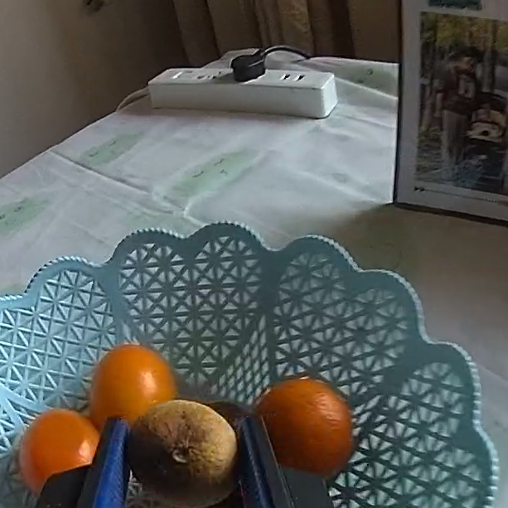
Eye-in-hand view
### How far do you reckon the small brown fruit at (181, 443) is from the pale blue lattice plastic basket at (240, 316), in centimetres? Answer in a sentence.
The vector from the small brown fruit at (181, 443) to the pale blue lattice plastic basket at (240, 316) has a length of 12.9 cm.

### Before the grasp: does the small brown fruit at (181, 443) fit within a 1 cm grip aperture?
No

